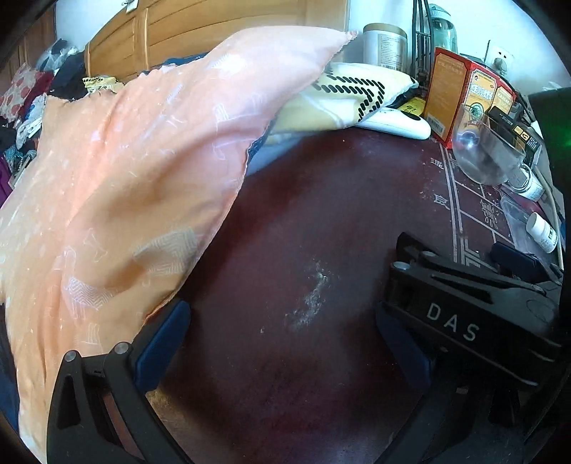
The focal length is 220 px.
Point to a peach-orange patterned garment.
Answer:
(135, 186)

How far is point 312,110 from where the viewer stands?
0.427ft

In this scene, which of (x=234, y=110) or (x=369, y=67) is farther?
(x=369, y=67)

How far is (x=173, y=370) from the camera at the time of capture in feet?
0.270

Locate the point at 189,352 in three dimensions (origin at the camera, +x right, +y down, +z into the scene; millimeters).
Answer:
(-45, 55, 88)

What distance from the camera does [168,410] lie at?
0.228 feet

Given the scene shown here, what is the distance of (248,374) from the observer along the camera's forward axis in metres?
0.084

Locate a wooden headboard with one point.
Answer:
(213,32)

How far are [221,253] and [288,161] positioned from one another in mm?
90

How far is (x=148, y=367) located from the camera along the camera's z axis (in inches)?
2.18

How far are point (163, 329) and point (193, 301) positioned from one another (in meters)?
0.032

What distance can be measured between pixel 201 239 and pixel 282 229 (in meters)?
0.052

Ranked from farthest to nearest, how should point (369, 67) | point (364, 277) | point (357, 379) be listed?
1. point (369, 67)
2. point (364, 277)
3. point (357, 379)

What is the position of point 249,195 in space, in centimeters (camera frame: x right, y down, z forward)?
(-2.3, -2.8, 14.3)

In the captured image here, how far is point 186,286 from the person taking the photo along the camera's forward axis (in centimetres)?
10.8

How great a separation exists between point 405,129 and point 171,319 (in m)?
0.235

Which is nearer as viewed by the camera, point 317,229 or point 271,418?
point 271,418

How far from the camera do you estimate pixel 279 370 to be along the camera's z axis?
0.085 metres

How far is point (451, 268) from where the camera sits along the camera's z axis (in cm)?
7.0

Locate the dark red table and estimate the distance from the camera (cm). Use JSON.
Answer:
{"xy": [321, 221], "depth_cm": 13.2}
